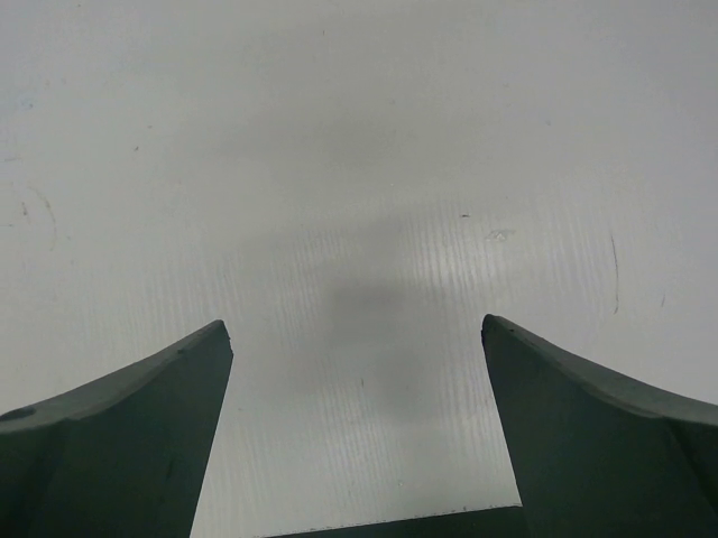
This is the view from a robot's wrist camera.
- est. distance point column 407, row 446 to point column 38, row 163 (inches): 11.9
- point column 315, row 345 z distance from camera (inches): 10.8
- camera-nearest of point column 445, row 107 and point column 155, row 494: point column 155, row 494
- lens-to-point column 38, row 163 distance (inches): 11.4
